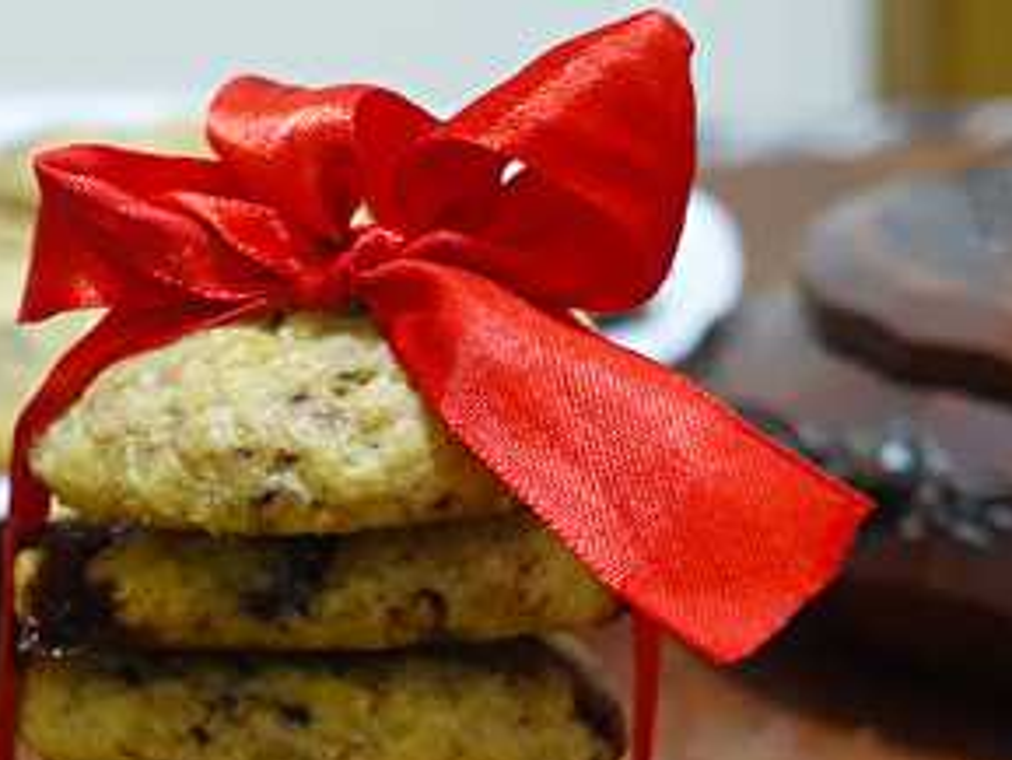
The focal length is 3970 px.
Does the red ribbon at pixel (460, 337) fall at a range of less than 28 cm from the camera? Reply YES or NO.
NO
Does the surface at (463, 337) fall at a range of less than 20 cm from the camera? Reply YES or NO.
NO
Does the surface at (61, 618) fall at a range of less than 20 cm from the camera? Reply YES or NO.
NO
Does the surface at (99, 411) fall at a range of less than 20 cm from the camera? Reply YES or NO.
NO
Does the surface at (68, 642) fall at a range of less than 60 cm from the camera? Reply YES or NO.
YES
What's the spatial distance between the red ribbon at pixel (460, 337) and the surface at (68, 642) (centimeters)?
Somewhere around 5.2 cm.
